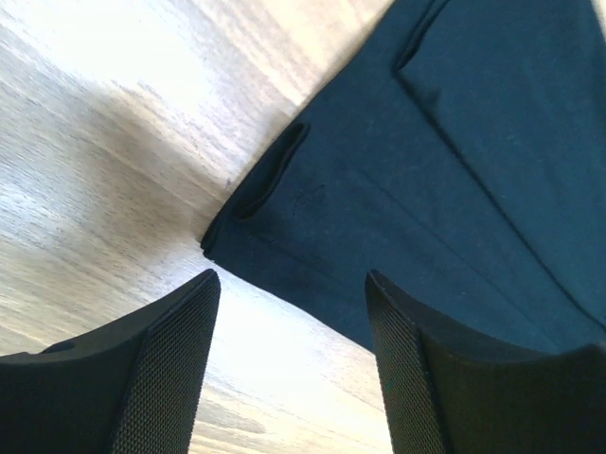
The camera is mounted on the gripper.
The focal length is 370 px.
Looking down the gripper's axis, the fingertips are behind the black cloth at column 363, row 188 by 64 mm.
Lining my fingers up with the black cloth at column 363, row 188 takes a sideways move of 37 mm right.
